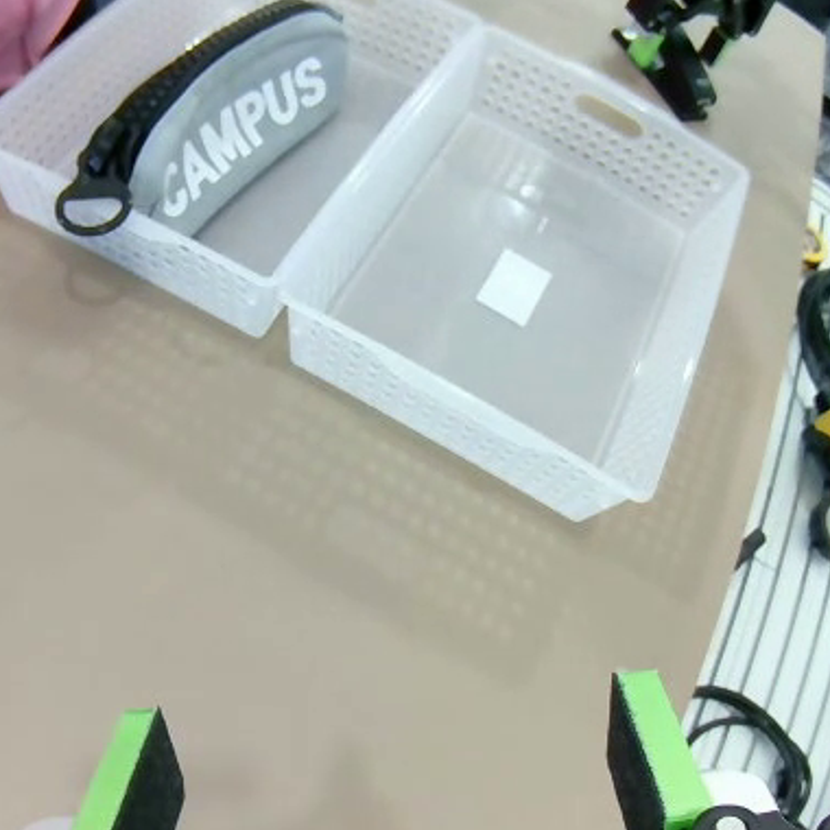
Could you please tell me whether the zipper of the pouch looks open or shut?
It looks shut.
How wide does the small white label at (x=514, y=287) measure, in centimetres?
3.5cm.
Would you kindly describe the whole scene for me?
Two translucent white baskets with perforated sides stand next to each other on a tan tabletop; one contains a grey pouch with a black zipper and the word CAMPUS, and the other has a white square on its bottom. Two green and black gripper fingers reach in from the bottom of the view, and another black and green device is at the top right. Beyond the table's edge on the right, there are black cables and a white striped surface.
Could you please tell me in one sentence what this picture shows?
A gripper's green and black fingers are over a tan surface where two translucent white plastic baskets sit side by side, one of them holding a grey pouch.
